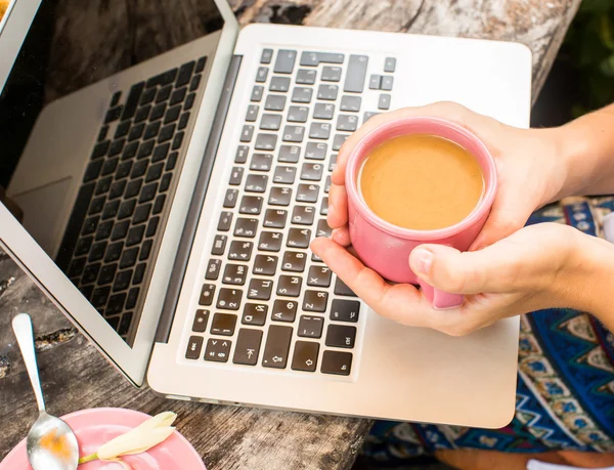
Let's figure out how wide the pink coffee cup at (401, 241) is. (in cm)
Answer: Approx. 9.5 centimeters.
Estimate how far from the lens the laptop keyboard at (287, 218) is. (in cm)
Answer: Approx. 74.3 centimeters.
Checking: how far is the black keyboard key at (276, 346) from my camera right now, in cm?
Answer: Approx. 68.8 centimeters.
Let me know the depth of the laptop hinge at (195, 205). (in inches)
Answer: Approx. 29.9 inches.
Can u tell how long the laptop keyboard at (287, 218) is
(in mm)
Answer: Approx. 257 millimeters.
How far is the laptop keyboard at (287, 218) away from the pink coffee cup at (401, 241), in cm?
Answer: Approx. 17.1 centimeters.
